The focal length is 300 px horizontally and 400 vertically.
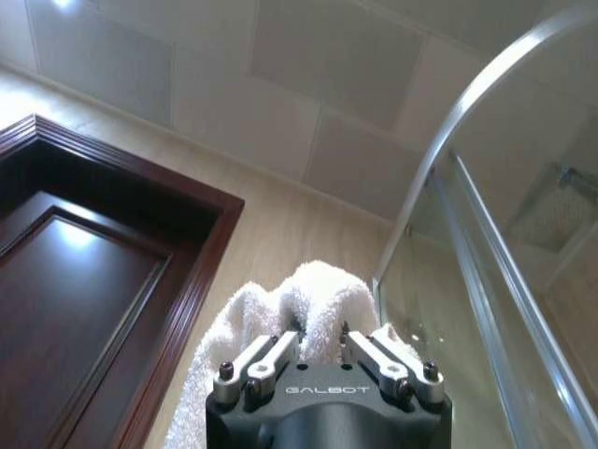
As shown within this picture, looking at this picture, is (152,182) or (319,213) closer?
(152,182)

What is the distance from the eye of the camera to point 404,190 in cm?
127.7

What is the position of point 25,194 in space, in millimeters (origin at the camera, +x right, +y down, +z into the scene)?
(-960, -86, 1058)

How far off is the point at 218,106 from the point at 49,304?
0.774 metres

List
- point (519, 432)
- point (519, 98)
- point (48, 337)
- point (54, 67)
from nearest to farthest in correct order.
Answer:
1. point (519, 432)
2. point (48, 337)
3. point (519, 98)
4. point (54, 67)

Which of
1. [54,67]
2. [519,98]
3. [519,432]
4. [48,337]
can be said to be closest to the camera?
[519,432]

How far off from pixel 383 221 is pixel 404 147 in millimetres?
273

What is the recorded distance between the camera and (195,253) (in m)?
1.118

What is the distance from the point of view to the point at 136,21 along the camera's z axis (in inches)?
46.21

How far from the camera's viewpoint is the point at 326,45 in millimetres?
1107

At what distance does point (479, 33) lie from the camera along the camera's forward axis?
100.3 centimetres

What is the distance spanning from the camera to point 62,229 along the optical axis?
1.022 metres

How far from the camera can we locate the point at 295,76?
1.171 m

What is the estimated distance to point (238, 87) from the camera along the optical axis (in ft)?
4.015

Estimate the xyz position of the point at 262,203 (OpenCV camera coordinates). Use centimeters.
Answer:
(-16.0, -7.3, 123.8)

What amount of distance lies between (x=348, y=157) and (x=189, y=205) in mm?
644

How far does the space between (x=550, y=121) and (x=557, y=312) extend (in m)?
0.636

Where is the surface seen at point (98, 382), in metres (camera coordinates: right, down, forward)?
(-0.512, 0.293, 0.764)

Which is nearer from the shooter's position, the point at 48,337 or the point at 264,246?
the point at 48,337

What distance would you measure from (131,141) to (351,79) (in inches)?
35.91

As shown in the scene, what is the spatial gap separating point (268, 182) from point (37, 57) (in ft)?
3.477

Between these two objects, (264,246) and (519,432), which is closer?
(519,432)

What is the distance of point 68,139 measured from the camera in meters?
1.123
